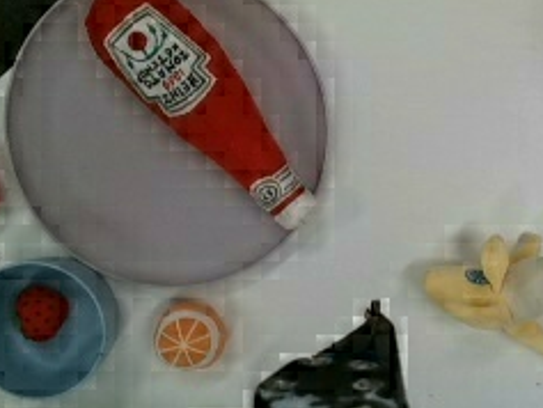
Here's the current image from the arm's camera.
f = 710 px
I want to know how far the spot at pixel column 200, row 239 is from the camera. Answer in millimetres. Leave out the unit.
583
I want to know how far the spot at pixel column 349, row 182 is from the camera. Answer in millimetres. Leave out the unit.
573
I want to know how far the spot at pixel column 122, row 280 is from the camera. Answer in millimetres. Leave out the unit.
583
I want to know how far the spot at pixel column 305, row 310 is from the camera. Answer in millimetres. Leave out the unit.
573
